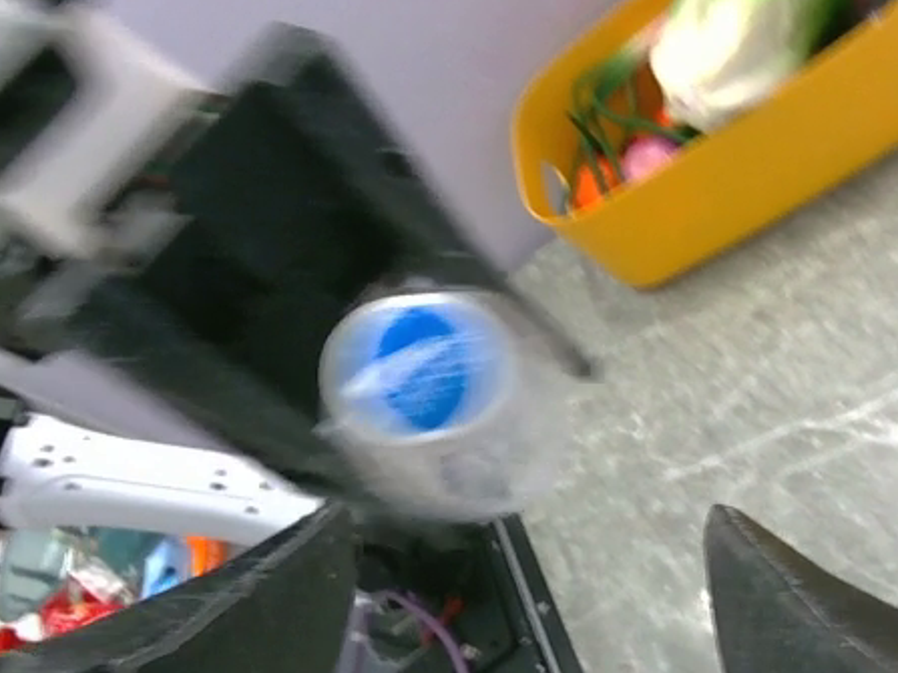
Operator: Compute the depth of the bottle at (x=463, y=440) in camera coordinates.
Robot: Somewhere near 222 mm.
Operator: What lateral offset separates the bottle at (x=463, y=440) from the gripper's fingertips?
Robot: 21 mm left or so.
